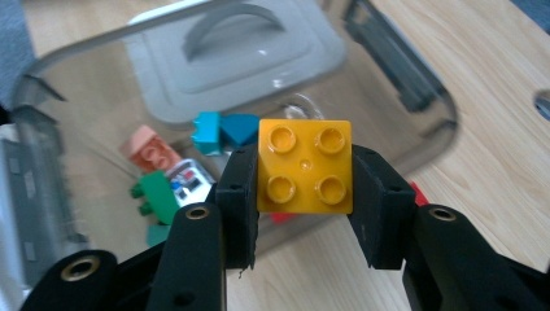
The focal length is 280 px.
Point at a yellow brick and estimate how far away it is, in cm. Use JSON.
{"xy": [304, 145], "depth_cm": 9.8}
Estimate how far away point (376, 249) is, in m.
0.077
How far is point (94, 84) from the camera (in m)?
0.195
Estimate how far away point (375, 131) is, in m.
0.308
